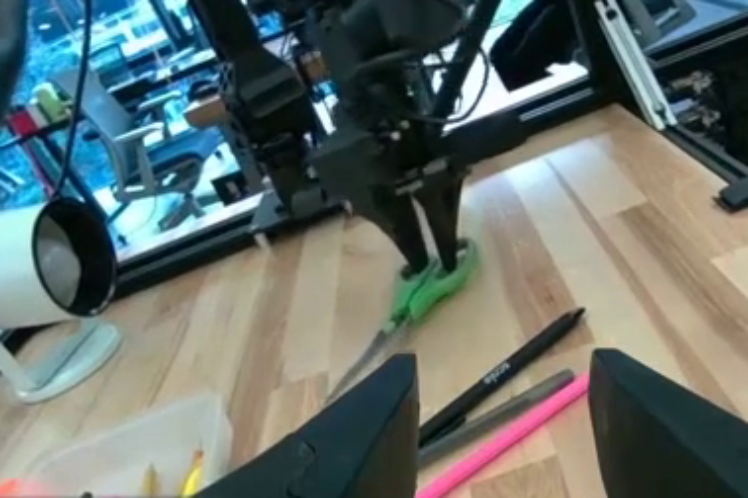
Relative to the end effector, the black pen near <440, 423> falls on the left.
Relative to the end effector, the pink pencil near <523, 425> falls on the right.
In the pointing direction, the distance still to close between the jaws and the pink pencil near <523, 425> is 20 cm.
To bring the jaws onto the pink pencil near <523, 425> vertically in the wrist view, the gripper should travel 14 cm down.
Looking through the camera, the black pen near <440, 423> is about 36 cm away.
